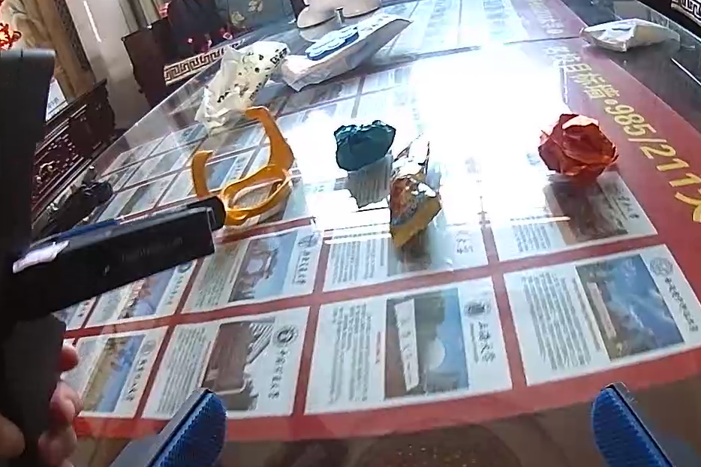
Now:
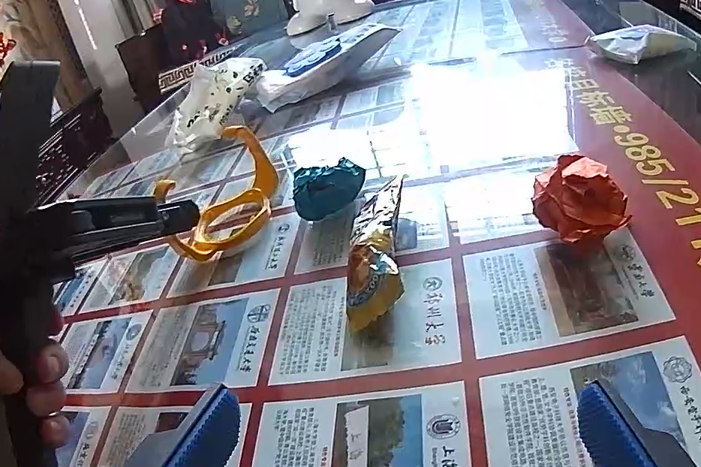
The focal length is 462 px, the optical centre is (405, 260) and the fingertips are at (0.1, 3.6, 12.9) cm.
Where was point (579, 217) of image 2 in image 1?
[576, 157]
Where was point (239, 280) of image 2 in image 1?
[286, 218]
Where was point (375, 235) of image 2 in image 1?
[413, 171]
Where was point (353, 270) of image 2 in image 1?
[396, 197]
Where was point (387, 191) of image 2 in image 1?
[419, 140]
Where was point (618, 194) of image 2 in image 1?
[607, 143]
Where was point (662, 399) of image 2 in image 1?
[650, 286]
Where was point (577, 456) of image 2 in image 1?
[586, 326]
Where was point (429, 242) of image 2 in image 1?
[452, 184]
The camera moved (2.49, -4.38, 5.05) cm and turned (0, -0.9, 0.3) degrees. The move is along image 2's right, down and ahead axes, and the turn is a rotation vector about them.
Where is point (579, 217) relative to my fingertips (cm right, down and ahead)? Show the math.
Match in image 1: (576, 157)
Lens distortion: too large to triangulate
Depth: about 22.1 cm
Right of the camera: about 8.8 cm
Down from the camera: about -2.2 cm
Offset = (right, down, depth) - fingertips = (8.8, -2.2, 22.1) - (0.1, 3.6, 12.9) = (8.7, -5.8, 9.2) cm
Between the fingers? no
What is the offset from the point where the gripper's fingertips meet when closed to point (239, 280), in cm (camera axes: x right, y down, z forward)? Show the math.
Match in image 1: (286, 218)
Lens distortion: small
With the camera's turn undone = (286, 218) rotated by (0, 0.9, -0.3) degrees = (293, 219)
Disparity in y = 219 - 280 = -61 px
Pixels from centre = 219 - 260 = -41 px
Depth = (focal length * move down - pixels from centre * move ahead) / disparity = (462 * (-4.38) - (-41) * 5.05) / (-61) = (-2023.56 - (-207.05)) / (-61) = -1816.51 / (-61) = 29.8 cm
Right of the camera: about -11.2 cm
Down from the camera: about 1.3 cm
Offset = (right, down, depth) - fingertips = (-11.2, 1.3, 29.8) - (0.1, 3.6, 12.9) = (-11.3, -2.3, 16.9) cm
Between the fingers? no
